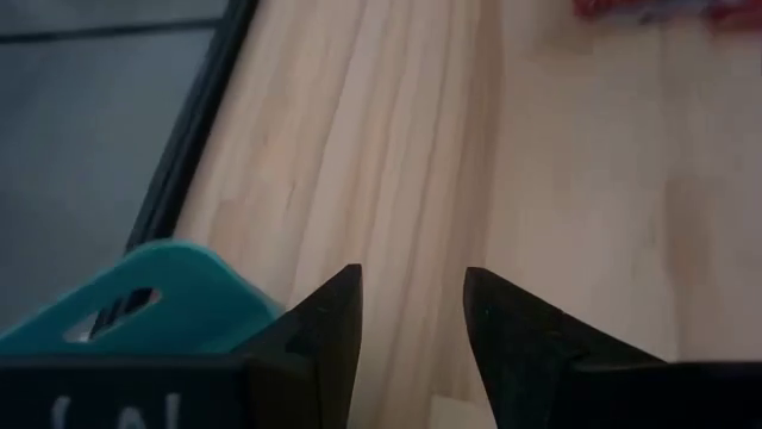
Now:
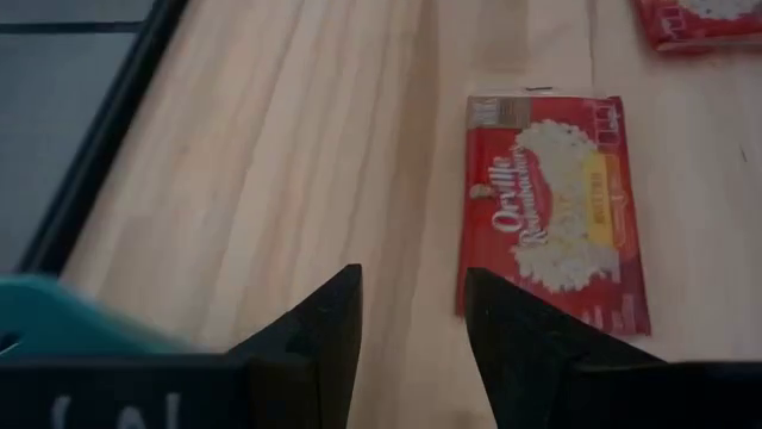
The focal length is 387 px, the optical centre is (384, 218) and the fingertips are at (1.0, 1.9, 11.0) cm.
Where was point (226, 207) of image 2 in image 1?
[304, 194]
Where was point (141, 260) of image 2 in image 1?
[233, 240]
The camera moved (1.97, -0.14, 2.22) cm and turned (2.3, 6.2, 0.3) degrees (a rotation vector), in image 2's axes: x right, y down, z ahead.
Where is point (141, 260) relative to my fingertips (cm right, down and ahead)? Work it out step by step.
Same point in image 1: (233, 240)
Lens distortion: small
Without the rotation = (233, 240) rotated by (-2.3, -6.2, -0.3) degrees = (182, 258)
Parallax in x = 182 - 141 = 41 px
Pixels from centre = 182 - 384 = -202 px
Depth = (focal length · move right - pixels from centre · move ahead) / parallax = (387 · 1.97 - (-202) · 2.22) / 41 = (762.39 - (-448.44)) / 41 = 1210.83 / 41 = 29.5 cm
Right of the camera ≈ -18.7 cm
Down from the camera ≈ 3.2 cm
From the fingertips = (right, down, depth) - fingertips = (-18.7, 3.2, 29.5) - (1.0, 1.9, 11.0) = (-19.7, 1.3, 18.5) cm
Would the fingertips close on that exact spot? no
